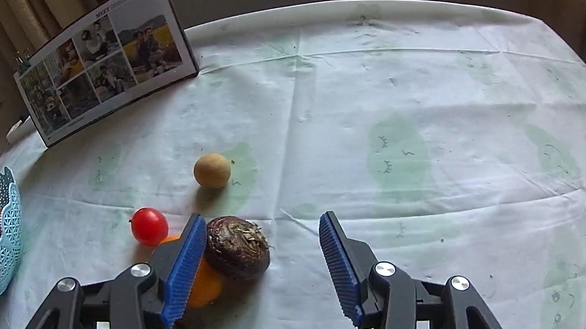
Where the red fruit at <150, 225> currently is, that's where the tan fruit at <212, 170> should go; what's the move in the camera's left/right, up/down and forward/back directions? Answer in m.
left 0.041, down 0.036 and back 0.018
With fingers that open to 0.01 meters, is the tan fruit at <212, 170> too wide for the gripper to close around it?
yes
